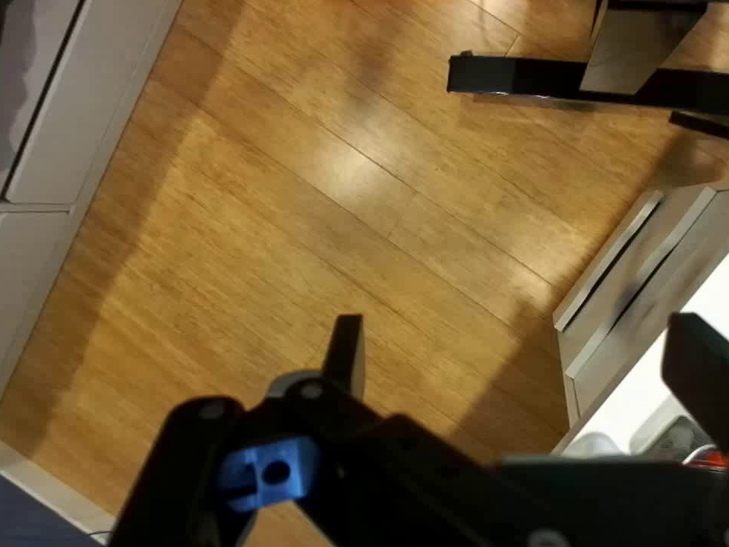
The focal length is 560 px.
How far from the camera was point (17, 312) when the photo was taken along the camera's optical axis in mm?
1631

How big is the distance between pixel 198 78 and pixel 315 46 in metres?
0.328

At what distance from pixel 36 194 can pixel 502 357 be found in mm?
1204

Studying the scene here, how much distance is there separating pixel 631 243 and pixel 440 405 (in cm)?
61.8

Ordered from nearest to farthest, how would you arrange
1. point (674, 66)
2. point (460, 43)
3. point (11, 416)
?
point (674, 66)
point (460, 43)
point (11, 416)

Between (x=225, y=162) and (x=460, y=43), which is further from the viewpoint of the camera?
(x=225, y=162)

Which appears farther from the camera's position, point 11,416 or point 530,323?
point 11,416

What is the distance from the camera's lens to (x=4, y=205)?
1.373m

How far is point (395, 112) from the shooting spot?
1.336m

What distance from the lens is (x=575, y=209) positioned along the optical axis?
1.247 m

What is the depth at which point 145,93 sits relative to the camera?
1528 mm

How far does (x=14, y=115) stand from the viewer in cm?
125.0

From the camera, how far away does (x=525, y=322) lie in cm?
131.9

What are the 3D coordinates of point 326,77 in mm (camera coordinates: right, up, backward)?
(-89, 478, -1372)

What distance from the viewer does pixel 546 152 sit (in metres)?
1.248

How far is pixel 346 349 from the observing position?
13.9 cm

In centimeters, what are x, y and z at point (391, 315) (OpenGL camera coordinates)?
(7.0, -10.7, -141.2)

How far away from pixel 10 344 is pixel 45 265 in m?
0.276

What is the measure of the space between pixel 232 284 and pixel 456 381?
64.5cm

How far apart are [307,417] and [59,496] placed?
6.493 feet

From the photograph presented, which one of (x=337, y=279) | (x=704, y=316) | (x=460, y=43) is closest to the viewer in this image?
(x=704, y=316)

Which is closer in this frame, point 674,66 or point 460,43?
point 674,66

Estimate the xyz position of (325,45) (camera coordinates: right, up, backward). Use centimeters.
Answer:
(-9.2, 55.2, -136.3)
